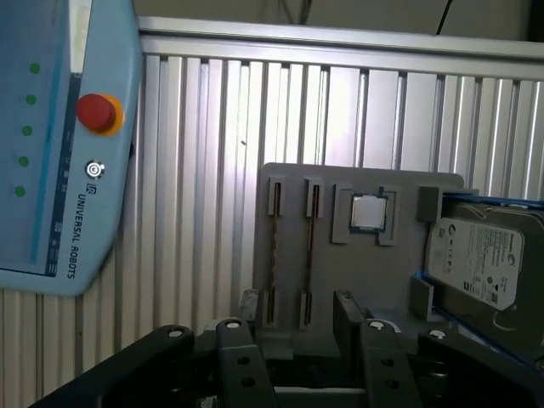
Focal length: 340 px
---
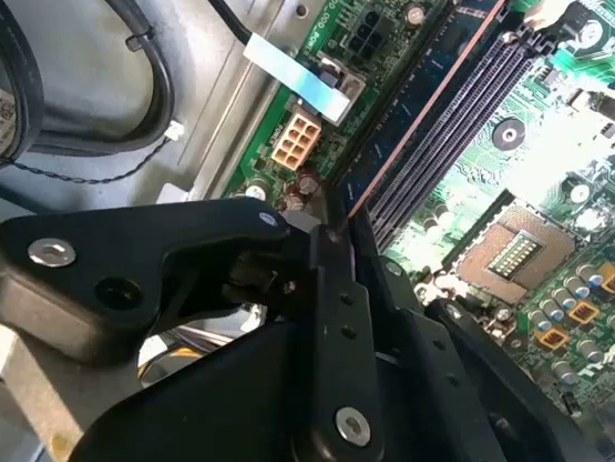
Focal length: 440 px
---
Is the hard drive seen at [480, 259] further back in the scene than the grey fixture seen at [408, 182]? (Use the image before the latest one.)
No
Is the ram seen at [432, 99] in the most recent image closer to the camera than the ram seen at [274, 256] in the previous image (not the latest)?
Yes
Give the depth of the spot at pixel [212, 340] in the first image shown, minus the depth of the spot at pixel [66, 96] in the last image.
-5.8 centimetres
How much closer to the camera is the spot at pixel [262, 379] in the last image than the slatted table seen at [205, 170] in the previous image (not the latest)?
26.3 centimetres
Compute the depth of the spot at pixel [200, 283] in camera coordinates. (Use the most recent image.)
9.8 centimetres
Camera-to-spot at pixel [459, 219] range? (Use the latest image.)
17.7 centimetres
